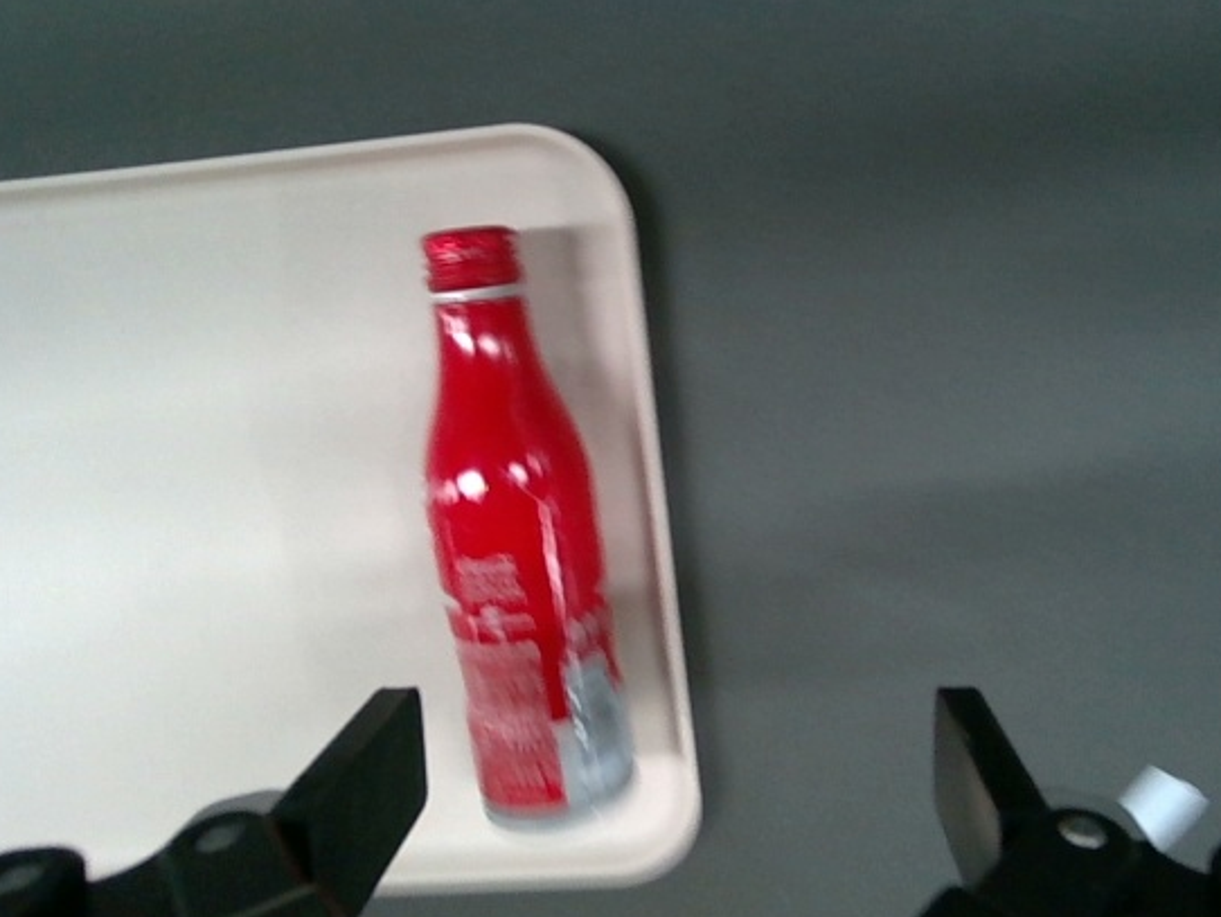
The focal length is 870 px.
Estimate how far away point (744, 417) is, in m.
0.293
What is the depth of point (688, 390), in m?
0.293
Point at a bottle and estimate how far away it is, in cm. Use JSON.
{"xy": [507, 544], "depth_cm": 25.8}
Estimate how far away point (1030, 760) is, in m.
0.308
